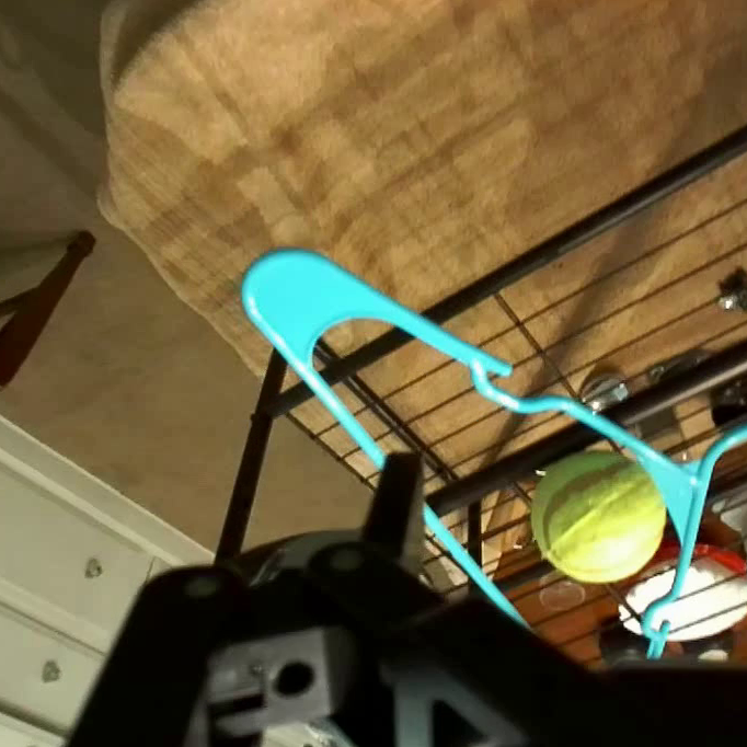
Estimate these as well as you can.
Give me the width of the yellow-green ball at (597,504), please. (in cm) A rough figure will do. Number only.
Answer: 6
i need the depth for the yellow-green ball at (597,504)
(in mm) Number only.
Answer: 366
